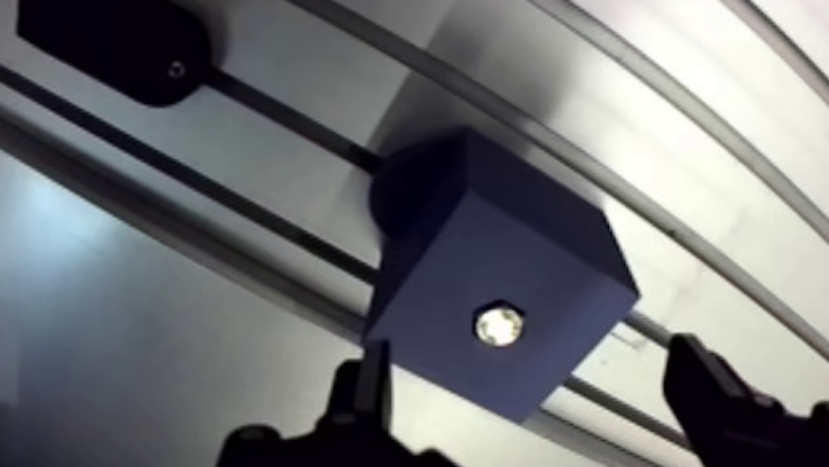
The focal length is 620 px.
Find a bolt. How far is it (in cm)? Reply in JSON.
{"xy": [497, 323], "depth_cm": 21.7}
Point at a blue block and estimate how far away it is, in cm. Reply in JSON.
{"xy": [452, 243], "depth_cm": 20.3}
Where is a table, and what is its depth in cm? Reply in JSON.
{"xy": [805, 170], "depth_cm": 24.8}
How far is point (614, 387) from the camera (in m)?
0.320
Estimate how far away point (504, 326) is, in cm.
21.8
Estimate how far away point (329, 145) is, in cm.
26.4
